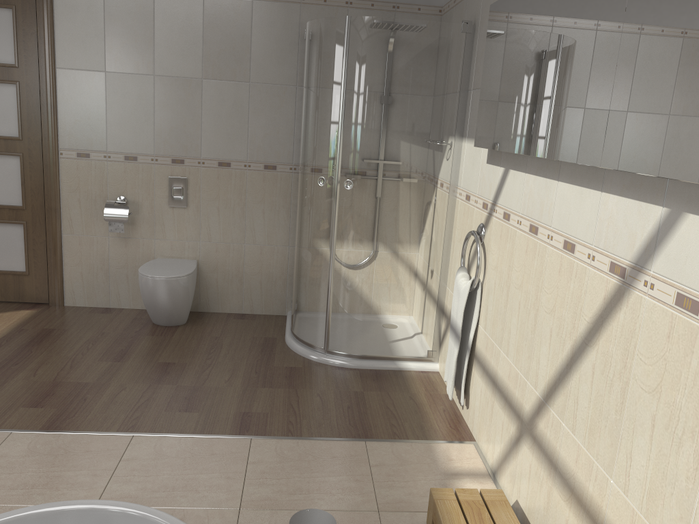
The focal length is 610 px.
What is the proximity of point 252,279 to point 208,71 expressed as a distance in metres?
1.41

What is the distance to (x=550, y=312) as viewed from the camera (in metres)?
2.02

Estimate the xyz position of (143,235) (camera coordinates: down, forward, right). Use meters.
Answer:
(-0.18, 4.10, -1.40)

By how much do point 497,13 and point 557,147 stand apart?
93 cm

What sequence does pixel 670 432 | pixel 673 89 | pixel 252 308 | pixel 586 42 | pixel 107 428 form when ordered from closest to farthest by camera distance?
pixel 673 89, pixel 670 432, pixel 586 42, pixel 107 428, pixel 252 308

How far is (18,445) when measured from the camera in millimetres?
2452

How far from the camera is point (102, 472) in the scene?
2315 mm

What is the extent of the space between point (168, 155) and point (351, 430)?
2.26 metres

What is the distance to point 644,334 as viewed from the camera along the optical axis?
4.84 feet

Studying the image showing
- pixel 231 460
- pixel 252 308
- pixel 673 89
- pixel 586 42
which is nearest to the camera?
pixel 673 89

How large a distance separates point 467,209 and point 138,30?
2368 millimetres

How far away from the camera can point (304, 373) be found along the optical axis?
3344 millimetres

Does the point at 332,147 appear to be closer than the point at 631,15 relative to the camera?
No

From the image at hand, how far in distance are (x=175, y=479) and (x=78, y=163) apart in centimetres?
248

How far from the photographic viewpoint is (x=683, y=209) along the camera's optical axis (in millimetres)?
1349

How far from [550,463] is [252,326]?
2454 mm

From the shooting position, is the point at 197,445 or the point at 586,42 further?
the point at 197,445

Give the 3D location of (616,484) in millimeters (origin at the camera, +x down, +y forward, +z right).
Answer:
(574, 1564, 690)

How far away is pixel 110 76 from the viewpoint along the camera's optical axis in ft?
12.6

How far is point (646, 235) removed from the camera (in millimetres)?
1486

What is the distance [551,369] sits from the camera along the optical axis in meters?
1.99

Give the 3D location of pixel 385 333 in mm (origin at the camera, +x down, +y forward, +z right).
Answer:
(407, 3458, 205)
